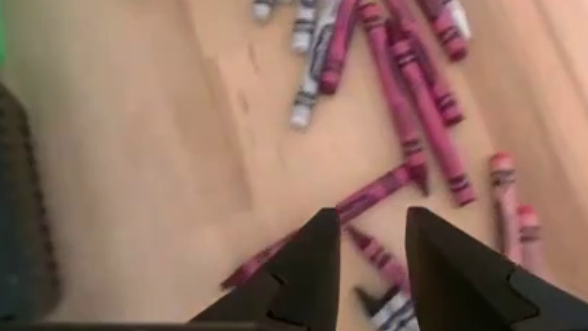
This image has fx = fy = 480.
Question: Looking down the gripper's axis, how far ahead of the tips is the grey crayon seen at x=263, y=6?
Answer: Around 5.1 in forward.

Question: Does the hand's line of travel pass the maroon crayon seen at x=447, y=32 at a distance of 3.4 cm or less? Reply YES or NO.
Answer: NO

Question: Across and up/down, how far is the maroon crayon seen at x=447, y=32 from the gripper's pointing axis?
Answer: The gripper should go 1.7 in right and 1.0 in up.

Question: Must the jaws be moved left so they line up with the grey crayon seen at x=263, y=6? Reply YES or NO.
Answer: YES

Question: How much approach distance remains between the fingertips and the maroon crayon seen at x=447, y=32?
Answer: 5.0 in or so.

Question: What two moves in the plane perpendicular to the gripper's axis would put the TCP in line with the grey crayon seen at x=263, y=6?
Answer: To line the gripper up with the grey crayon seen at x=263, y=6 in its own frame, it should move 1.7 in left and 1.5 in up.

